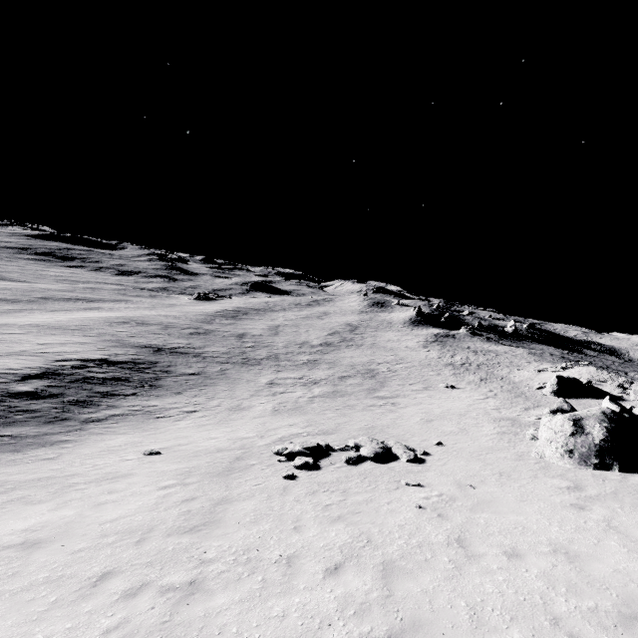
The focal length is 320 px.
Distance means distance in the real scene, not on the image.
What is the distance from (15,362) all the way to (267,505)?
27.5m

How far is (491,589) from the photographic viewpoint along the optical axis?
6301mm

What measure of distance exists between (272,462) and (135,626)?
8798mm

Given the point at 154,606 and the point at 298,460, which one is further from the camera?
the point at 298,460

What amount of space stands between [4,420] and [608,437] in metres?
29.4

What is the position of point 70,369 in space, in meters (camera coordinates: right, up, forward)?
(-20.84, -4.22, 26.73)

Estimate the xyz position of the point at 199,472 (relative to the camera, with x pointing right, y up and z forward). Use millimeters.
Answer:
(-5027, -6457, 13461)

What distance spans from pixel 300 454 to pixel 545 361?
57.8 m

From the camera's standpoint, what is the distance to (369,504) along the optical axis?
10.2 metres

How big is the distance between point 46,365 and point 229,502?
25.3 meters

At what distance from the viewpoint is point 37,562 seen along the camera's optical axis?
25.6ft

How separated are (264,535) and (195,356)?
34.7 metres

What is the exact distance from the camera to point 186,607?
6.19m

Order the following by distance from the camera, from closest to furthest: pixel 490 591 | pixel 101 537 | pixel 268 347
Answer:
pixel 490 591
pixel 101 537
pixel 268 347

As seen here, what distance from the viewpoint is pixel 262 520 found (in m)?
9.41

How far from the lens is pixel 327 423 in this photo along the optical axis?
70.7 ft

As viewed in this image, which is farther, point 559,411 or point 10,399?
point 10,399

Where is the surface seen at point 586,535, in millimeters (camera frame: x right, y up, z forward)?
(6732, -5453, 8023)

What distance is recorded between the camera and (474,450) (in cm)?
1566

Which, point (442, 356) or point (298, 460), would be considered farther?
point (442, 356)

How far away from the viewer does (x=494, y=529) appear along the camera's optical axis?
27.8ft

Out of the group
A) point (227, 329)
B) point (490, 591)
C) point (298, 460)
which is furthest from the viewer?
point (227, 329)

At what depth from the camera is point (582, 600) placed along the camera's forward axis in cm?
595
